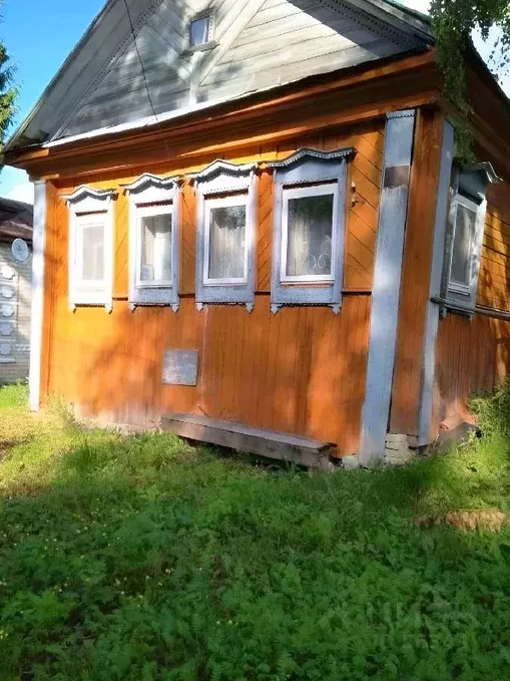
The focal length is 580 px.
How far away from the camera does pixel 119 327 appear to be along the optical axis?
27.0 ft

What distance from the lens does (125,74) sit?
825 centimetres

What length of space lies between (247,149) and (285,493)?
4.07m

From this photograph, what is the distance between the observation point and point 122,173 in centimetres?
816

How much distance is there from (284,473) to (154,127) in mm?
4627

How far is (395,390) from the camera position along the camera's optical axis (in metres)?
5.59

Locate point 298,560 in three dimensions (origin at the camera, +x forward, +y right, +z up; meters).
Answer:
(3.74, 0.28, -1.41)

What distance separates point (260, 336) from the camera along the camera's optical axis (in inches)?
263

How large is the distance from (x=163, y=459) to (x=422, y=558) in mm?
3437

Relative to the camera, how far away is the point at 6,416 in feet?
29.5

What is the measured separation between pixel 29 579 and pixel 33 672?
96cm

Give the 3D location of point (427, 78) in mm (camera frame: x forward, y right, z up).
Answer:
(5259, 1590, 2412)

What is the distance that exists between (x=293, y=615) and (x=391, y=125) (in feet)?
14.8

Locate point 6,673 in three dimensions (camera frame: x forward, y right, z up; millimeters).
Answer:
(2661, -1126, -1507)

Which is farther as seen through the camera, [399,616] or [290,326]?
[290,326]

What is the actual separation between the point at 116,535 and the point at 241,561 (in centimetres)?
93

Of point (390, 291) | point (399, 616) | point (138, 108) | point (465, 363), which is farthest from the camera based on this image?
point (138, 108)

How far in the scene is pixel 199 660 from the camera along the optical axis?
2697mm

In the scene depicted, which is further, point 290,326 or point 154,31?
point 154,31

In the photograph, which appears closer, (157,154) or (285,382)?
(285,382)

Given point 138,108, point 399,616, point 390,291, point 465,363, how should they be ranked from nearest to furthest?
point 399,616, point 390,291, point 465,363, point 138,108

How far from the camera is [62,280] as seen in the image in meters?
9.04

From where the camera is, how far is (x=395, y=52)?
5.67m
